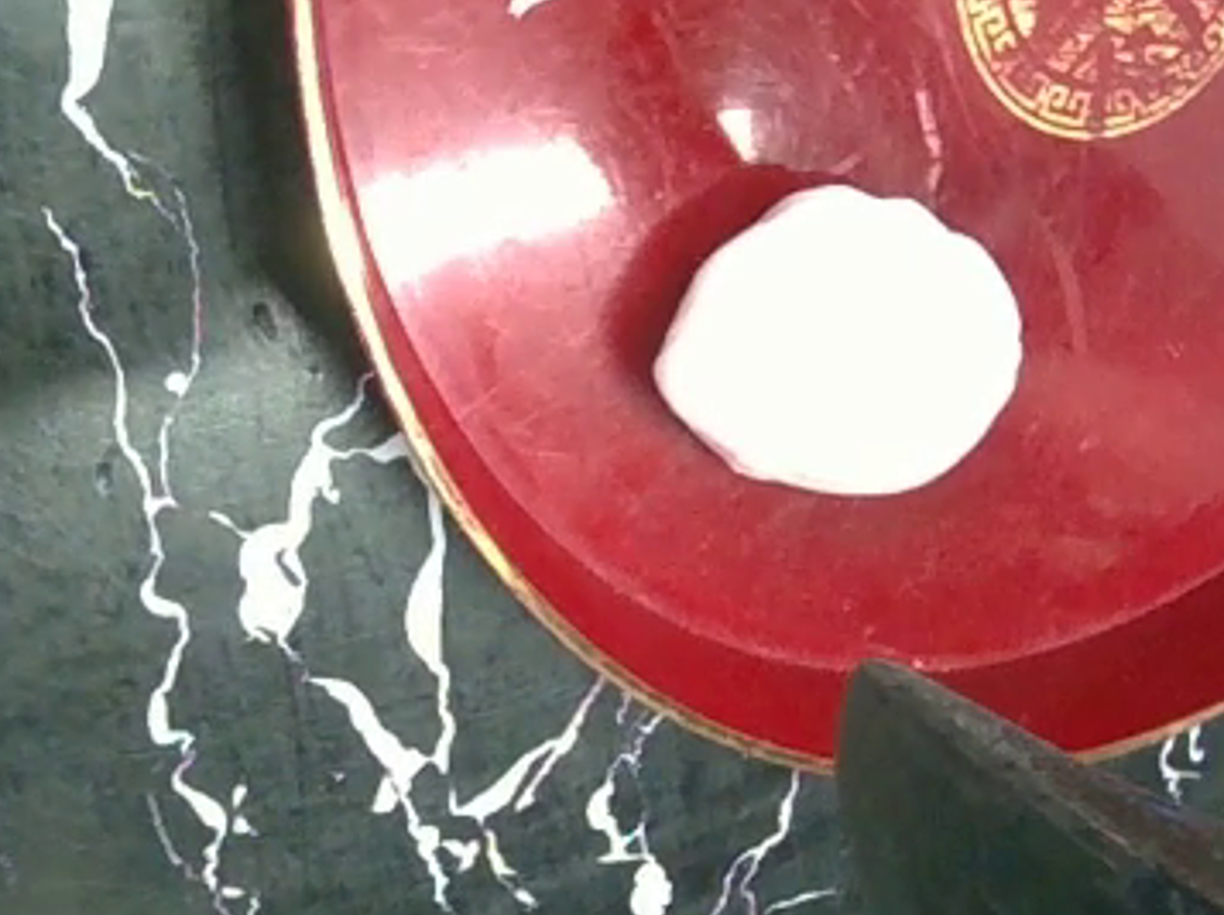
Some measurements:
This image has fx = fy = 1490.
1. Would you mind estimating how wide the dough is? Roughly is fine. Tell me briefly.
About 5 centimeters across.
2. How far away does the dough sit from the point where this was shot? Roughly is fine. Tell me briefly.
About 24 centimeters.
